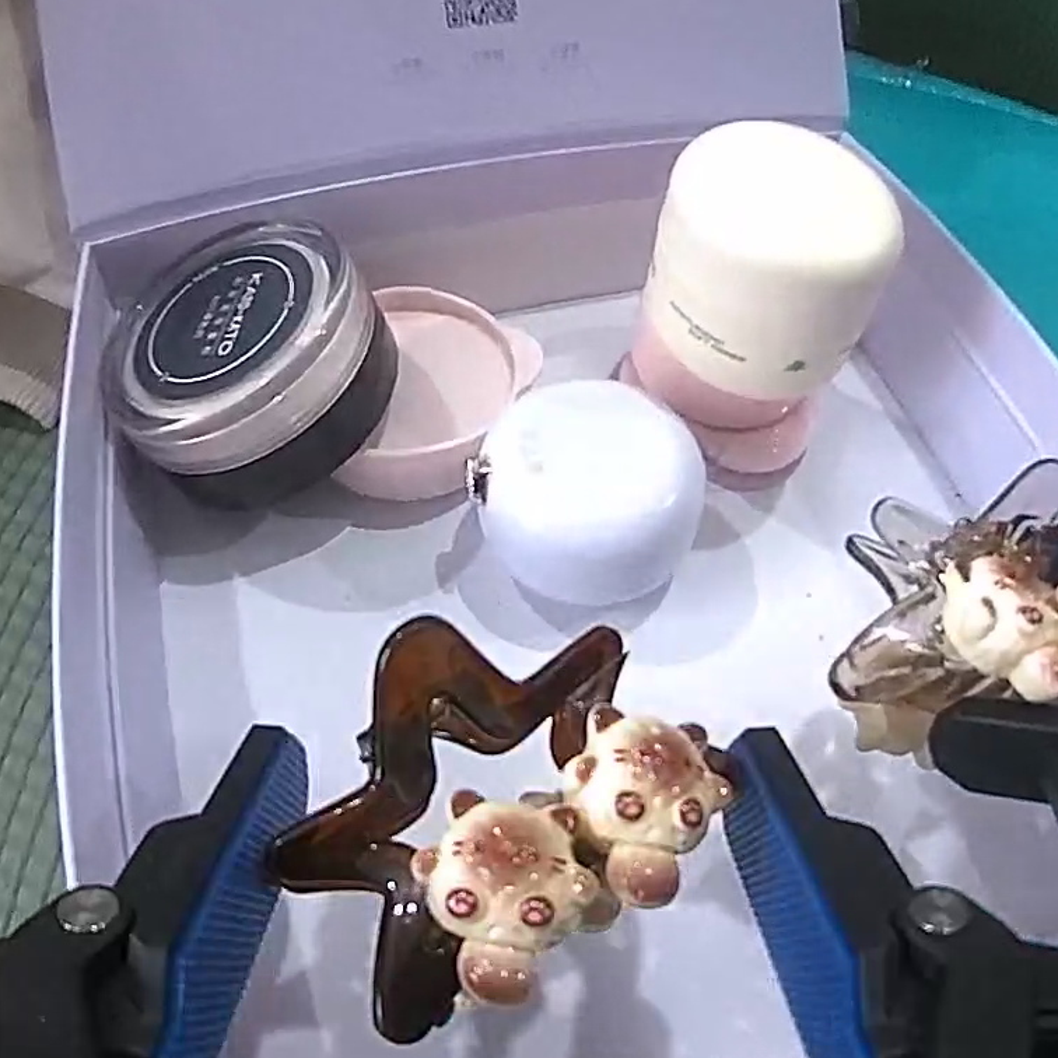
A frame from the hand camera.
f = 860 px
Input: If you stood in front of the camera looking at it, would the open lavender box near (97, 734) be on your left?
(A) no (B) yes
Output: (A) no
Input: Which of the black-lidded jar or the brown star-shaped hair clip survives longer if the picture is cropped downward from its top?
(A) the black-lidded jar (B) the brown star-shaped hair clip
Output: (B) the brown star-shaped hair clip
